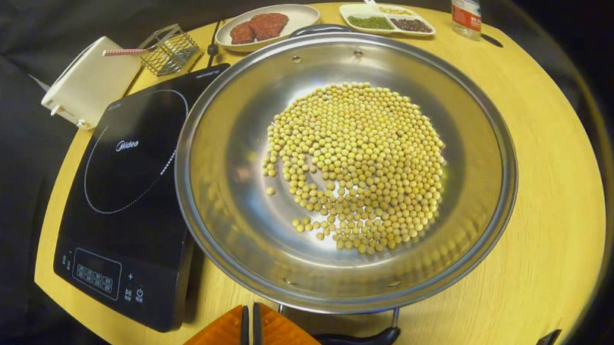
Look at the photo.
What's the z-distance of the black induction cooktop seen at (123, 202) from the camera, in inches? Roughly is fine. 9 inches.
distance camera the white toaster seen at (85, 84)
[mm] 299 millimetres.
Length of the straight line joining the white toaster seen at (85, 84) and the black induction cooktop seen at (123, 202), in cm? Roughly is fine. 33 centimetres.
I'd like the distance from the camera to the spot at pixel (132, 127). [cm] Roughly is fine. 28 centimetres.
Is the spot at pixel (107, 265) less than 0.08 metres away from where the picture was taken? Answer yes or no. No.
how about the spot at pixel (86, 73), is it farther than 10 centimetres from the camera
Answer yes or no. Yes.
